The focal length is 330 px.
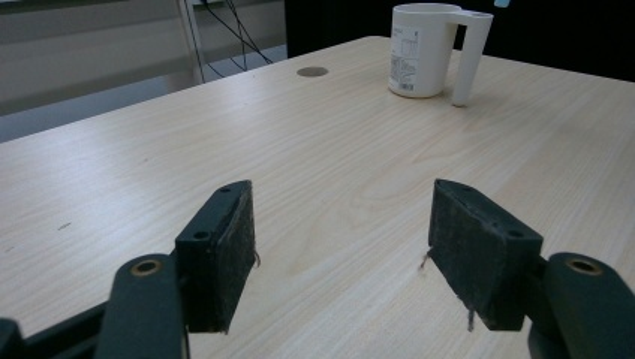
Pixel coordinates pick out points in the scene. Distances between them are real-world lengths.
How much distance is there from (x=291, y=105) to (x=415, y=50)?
0.156m

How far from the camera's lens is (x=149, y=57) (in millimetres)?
1340

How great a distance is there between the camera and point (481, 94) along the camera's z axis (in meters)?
0.408

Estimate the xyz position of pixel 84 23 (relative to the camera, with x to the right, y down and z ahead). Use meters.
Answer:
(-0.826, -0.558, 1.144)

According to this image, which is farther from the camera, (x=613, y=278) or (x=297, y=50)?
(x=297, y=50)

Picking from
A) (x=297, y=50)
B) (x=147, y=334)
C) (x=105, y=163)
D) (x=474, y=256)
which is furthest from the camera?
(x=297, y=50)

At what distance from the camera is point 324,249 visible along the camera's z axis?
0.211 meters

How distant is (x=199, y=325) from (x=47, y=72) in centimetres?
145.7

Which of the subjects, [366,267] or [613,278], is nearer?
[613,278]

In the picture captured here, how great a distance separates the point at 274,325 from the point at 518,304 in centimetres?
12.9

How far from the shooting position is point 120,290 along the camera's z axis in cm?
6.0

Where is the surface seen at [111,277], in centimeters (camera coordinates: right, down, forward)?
(-12.5, 5.9, 19.6)

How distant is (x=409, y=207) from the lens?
0.242m

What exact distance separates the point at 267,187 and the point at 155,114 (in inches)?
8.28

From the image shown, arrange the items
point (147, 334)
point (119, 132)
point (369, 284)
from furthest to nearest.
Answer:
point (119, 132), point (369, 284), point (147, 334)

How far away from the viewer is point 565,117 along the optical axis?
35.3 cm

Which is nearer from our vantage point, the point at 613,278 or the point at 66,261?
the point at 613,278

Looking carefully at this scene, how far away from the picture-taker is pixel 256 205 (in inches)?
9.71

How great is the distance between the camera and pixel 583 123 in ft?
1.122

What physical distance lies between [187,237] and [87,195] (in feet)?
0.817

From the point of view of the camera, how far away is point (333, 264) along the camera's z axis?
201 mm

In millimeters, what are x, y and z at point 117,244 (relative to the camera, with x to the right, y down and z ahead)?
(-135, 44, 218)

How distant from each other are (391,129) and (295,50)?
4.046 ft
